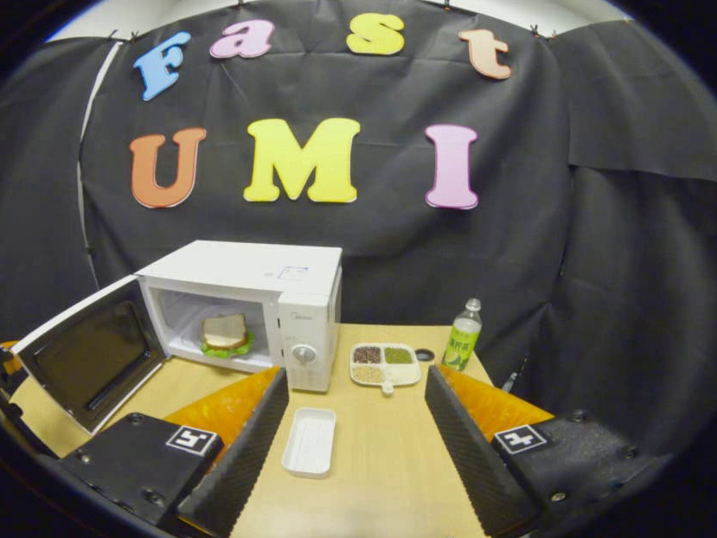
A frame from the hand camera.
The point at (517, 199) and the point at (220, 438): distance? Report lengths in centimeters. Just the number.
97.3

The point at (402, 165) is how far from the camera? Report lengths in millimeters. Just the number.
800

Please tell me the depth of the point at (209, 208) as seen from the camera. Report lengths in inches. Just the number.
31.9

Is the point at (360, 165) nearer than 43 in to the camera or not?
yep

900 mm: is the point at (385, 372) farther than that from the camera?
nope

